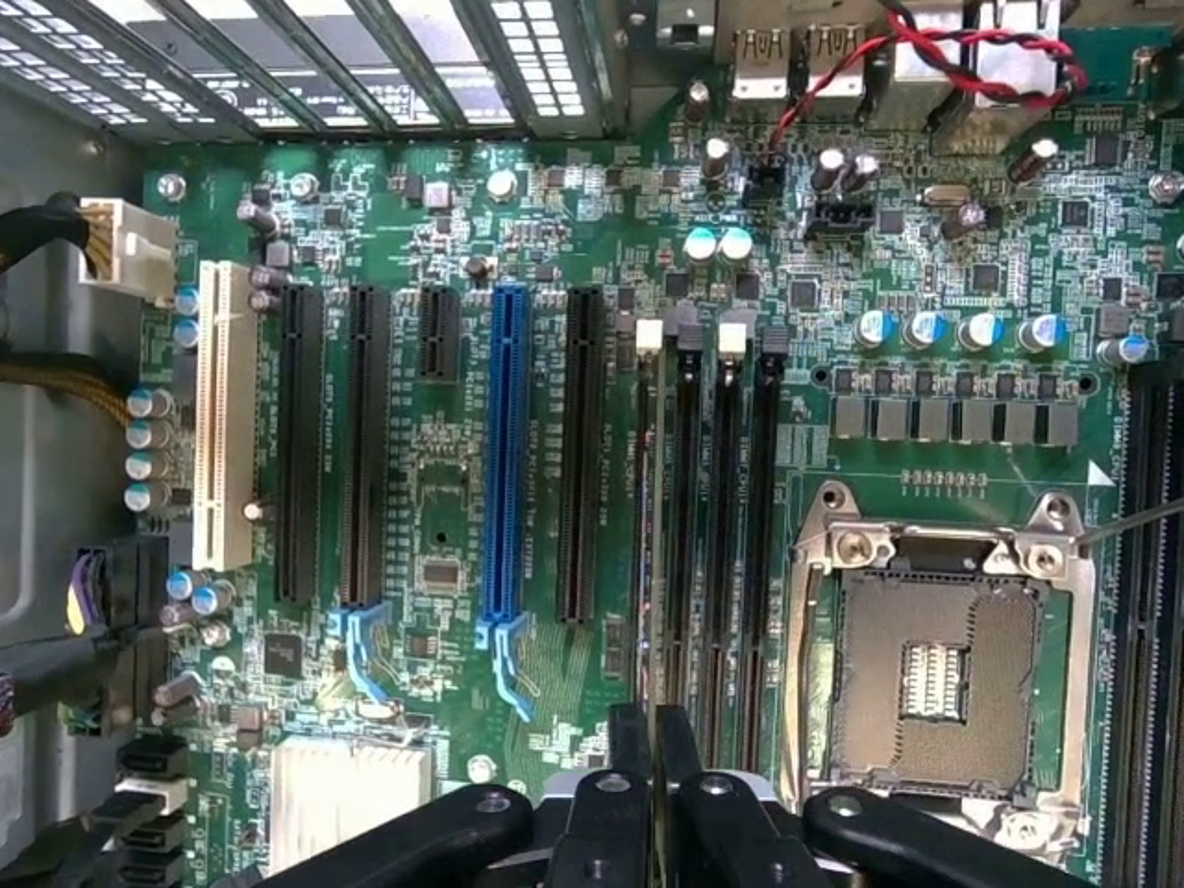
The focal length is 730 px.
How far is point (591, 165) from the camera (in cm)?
20.1
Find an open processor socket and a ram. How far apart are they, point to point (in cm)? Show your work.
Open processor socket: at (937, 676), depth: about 19.1 cm
Ram: at (652, 537), depth: about 19.8 cm
Difference across the image: about 8.3 cm
Depth difference = 19.8 - 19.1 = 0.7 cm
Straight-line distance = sqrt(difference across the image^2 + depth difference^2) = sqrt(8.3^2 + 0.7^2) = 8.3 cm
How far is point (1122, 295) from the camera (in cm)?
18.4
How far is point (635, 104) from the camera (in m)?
0.198
